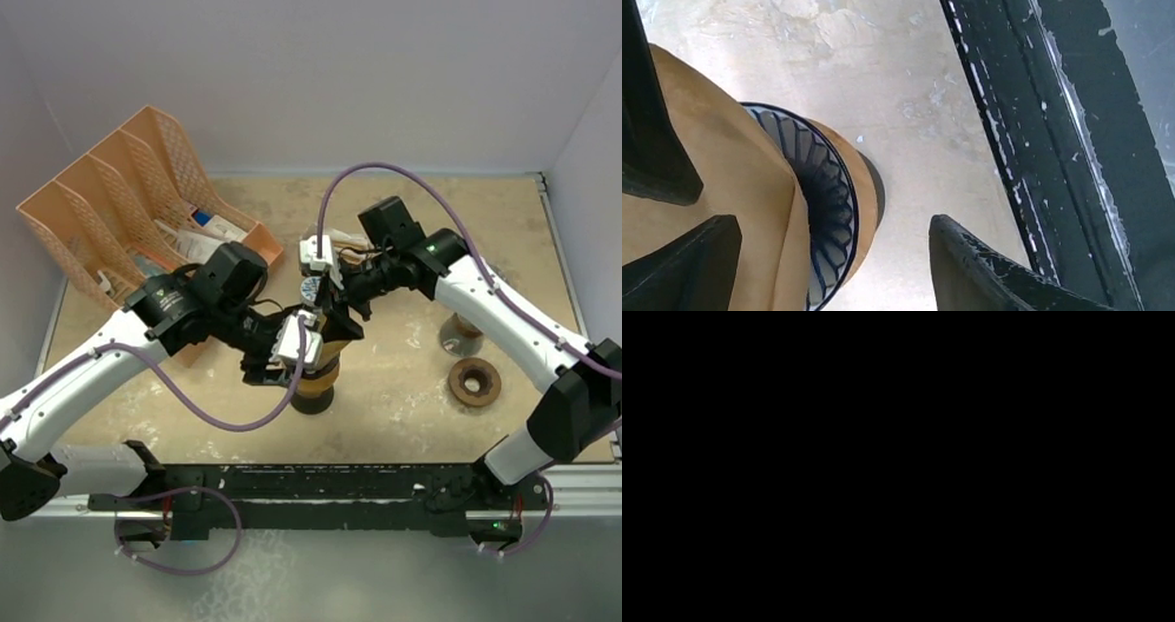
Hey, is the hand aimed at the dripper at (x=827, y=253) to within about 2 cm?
no
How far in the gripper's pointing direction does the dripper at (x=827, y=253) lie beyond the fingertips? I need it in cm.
1.5
